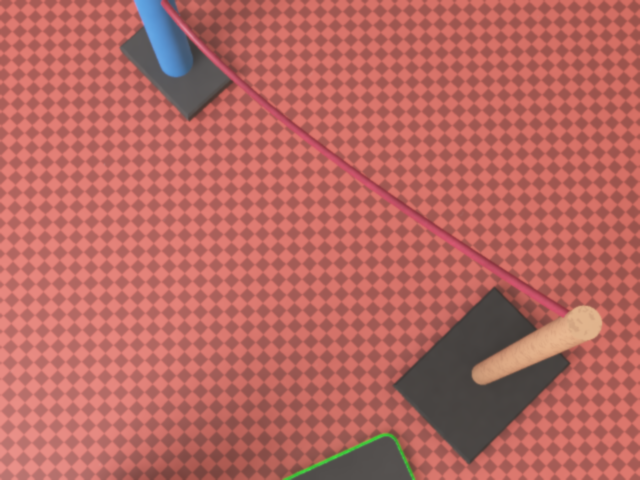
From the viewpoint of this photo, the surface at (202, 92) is 97.7 cm away.
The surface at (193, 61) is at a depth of 98.2 cm.
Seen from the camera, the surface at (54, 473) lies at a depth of 93.5 cm.
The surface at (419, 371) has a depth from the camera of 93.6 cm.
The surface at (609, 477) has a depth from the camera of 93.6 cm.
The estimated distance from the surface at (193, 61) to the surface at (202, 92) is 2.8 cm.
